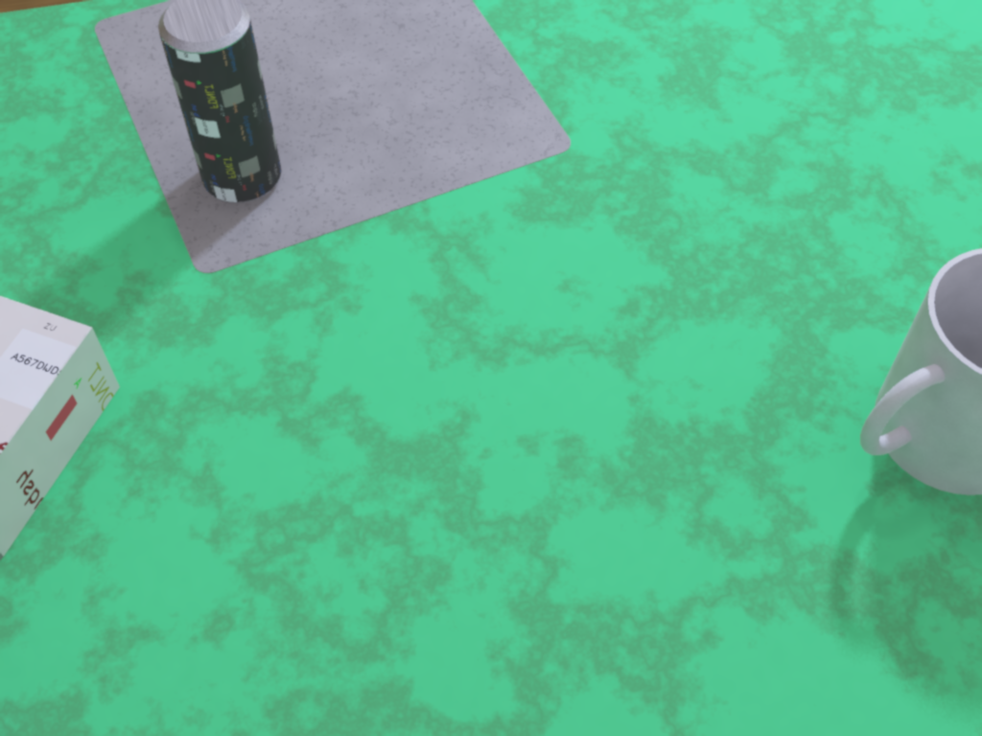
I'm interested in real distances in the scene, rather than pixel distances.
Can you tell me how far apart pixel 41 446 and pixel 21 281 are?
0.15m

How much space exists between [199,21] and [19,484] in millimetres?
280

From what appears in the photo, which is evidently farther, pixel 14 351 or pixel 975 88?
pixel 975 88

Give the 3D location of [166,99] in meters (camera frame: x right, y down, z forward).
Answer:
(-0.230, -0.190, 0.848)

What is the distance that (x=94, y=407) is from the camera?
688mm

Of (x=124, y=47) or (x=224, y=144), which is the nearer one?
(x=224, y=144)

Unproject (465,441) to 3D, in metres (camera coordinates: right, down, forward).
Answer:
(-0.015, 0.042, 0.688)

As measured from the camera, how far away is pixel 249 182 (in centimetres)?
77.4

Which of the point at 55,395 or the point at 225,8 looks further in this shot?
the point at 225,8

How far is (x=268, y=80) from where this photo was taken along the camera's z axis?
2.815ft

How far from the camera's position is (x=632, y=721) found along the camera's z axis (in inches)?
23.44

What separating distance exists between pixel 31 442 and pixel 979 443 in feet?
1.64

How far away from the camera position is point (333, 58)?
0.87m

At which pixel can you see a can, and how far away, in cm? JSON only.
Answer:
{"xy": [222, 97], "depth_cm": 71.1}

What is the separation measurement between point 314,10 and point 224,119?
21.5cm

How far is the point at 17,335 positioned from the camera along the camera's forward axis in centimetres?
65.6

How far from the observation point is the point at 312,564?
0.64 m

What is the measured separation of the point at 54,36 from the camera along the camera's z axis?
886 millimetres
